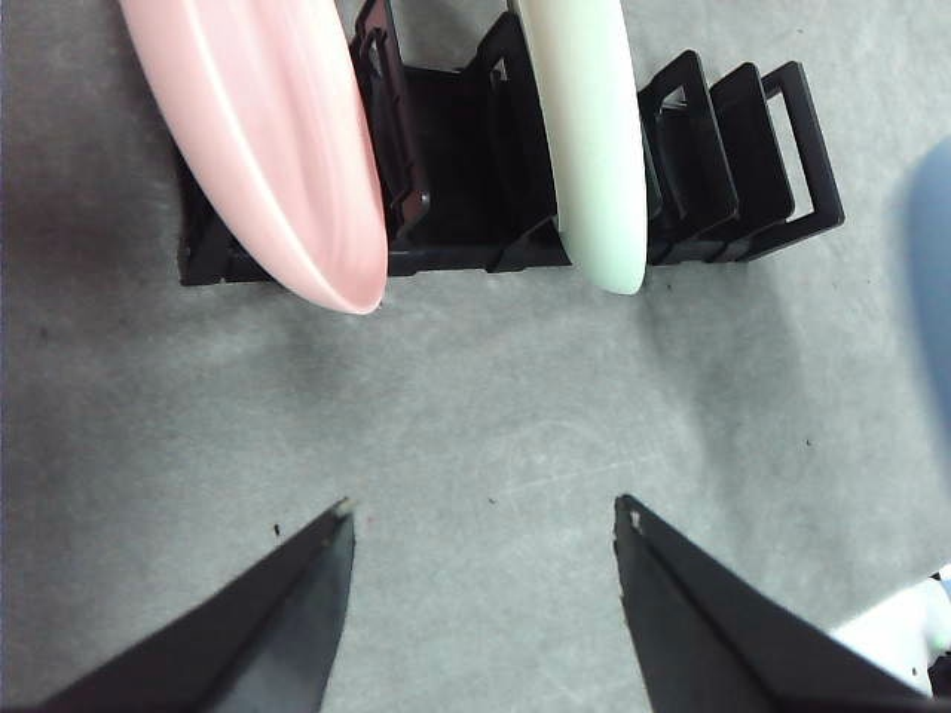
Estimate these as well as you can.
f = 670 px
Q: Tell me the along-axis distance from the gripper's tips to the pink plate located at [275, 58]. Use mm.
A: Roughly 202 millimeters.
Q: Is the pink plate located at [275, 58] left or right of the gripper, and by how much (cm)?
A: Roughly 8.9 centimeters to the left for the pink plate located at [275, 58].
